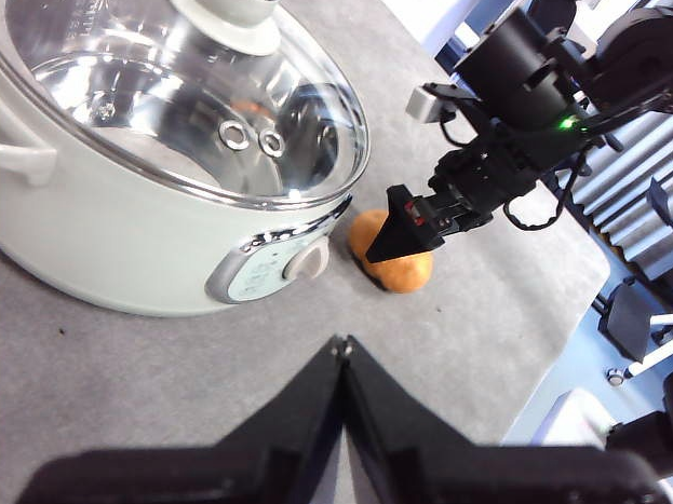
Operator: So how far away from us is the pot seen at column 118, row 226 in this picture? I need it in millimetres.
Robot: 256mm.
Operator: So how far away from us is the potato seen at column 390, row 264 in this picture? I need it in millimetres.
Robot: 468mm.
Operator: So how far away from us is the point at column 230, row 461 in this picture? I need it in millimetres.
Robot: 55mm.
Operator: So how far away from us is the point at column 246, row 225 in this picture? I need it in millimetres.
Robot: 270mm.
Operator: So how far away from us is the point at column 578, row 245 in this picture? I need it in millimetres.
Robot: 845mm.
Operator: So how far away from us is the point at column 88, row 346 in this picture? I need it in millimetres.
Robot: 309mm.
